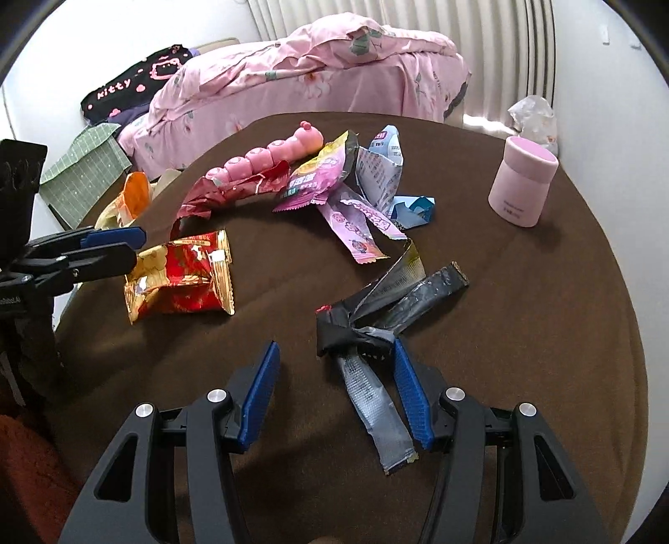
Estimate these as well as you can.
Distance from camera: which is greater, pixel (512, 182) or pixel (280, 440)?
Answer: Pixel (512, 182).
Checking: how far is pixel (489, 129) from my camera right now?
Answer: 56.6 inches.
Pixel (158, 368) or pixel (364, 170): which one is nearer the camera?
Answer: Pixel (158, 368).
